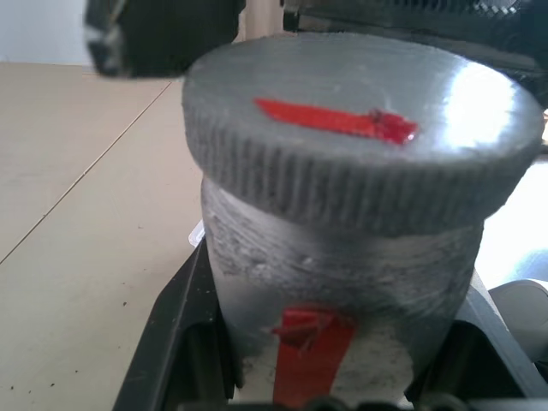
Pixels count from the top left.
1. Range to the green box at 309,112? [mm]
There isn't a green box in this view.
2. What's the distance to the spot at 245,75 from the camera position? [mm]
61 millimeters from the camera.
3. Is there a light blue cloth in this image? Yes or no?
No.
